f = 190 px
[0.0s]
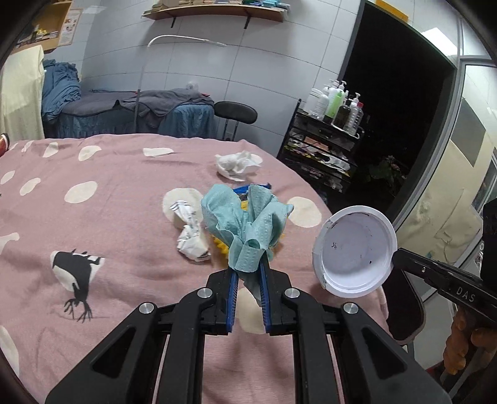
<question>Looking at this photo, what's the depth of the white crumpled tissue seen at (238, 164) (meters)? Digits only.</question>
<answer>0.319</answer>
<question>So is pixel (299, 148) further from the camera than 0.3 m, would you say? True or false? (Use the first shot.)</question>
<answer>true</answer>
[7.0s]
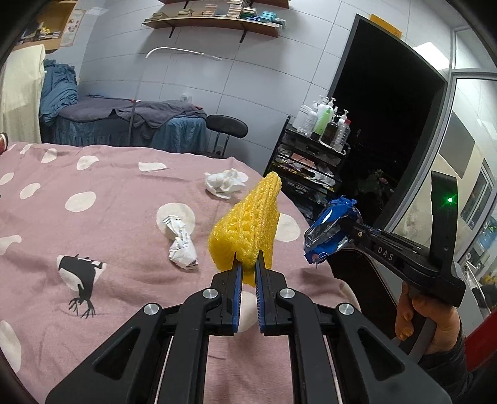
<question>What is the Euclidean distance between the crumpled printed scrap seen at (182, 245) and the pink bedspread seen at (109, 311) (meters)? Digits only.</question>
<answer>0.142</answer>
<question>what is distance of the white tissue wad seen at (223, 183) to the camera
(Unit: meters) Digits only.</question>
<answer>0.355</answer>
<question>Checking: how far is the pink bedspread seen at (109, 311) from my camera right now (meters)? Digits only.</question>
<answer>0.133</answer>
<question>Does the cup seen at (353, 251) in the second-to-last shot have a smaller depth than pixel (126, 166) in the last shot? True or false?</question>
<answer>true</answer>
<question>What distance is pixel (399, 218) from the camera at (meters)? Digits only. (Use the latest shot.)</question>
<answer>1.319</answer>
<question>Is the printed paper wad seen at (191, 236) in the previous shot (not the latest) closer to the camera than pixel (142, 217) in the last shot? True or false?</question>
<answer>true</answer>
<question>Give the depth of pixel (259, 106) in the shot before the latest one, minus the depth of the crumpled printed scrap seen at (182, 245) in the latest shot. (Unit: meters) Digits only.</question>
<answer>0.985</answer>
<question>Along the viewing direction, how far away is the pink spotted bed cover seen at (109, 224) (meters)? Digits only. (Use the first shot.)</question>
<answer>0.196</answer>
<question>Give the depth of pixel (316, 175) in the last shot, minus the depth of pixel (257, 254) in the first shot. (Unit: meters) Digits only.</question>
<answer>0.723</answer>
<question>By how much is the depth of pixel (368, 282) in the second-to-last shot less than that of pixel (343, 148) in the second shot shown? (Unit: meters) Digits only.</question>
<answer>0.728</answer>
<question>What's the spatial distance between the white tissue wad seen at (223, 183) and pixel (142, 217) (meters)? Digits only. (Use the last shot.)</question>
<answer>0.161</answer>
